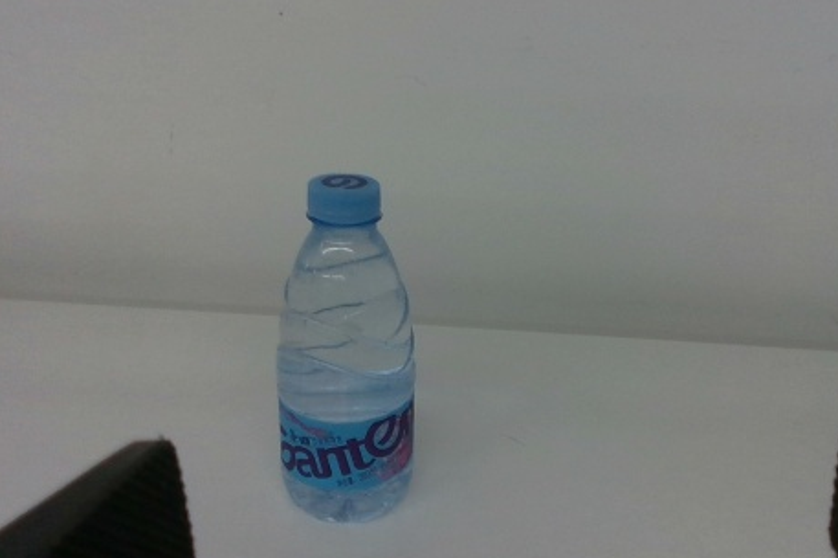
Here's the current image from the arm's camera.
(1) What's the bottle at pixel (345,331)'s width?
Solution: The real-world width of the bottle at pixel (345,331) is close to 6.1cm.
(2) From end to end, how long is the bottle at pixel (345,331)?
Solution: At its longest, the bottle at pixel (345,331) measures roughly 16.5cm.
